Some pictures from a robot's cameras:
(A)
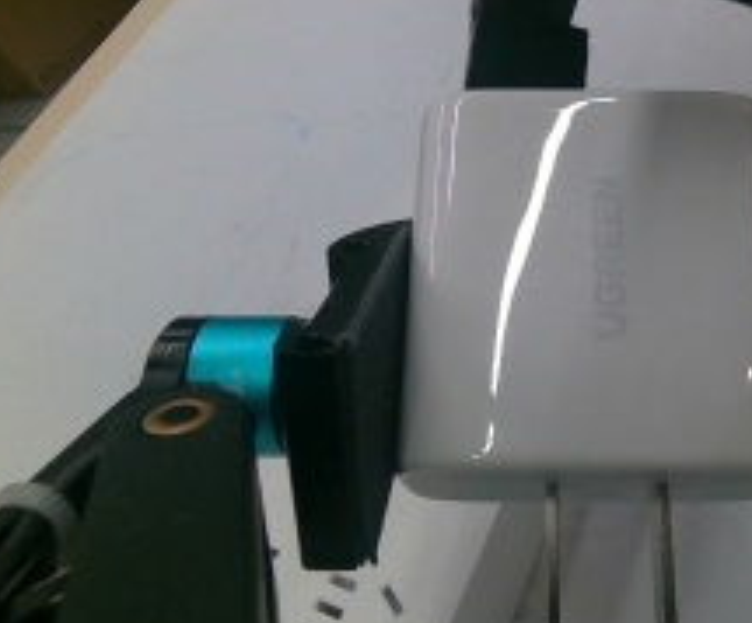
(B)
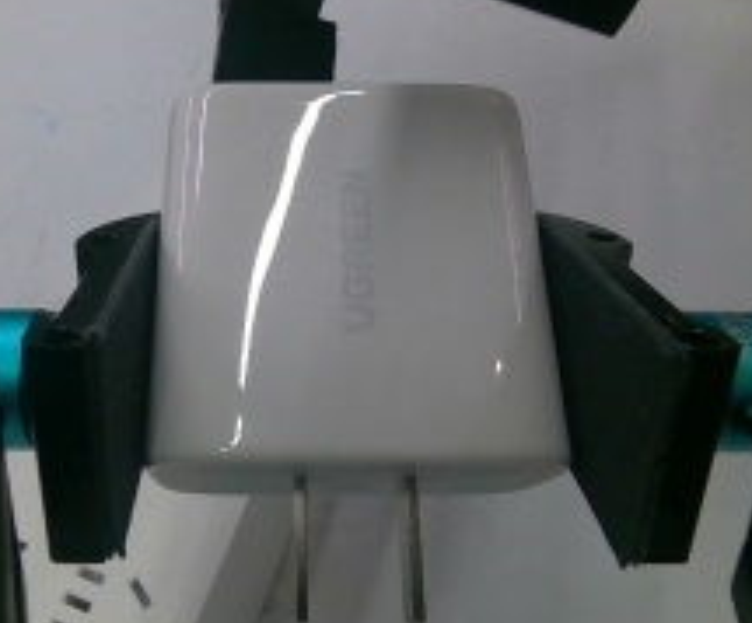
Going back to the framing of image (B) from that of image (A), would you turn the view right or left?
right
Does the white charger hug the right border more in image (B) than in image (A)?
no
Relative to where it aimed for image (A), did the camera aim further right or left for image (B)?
right
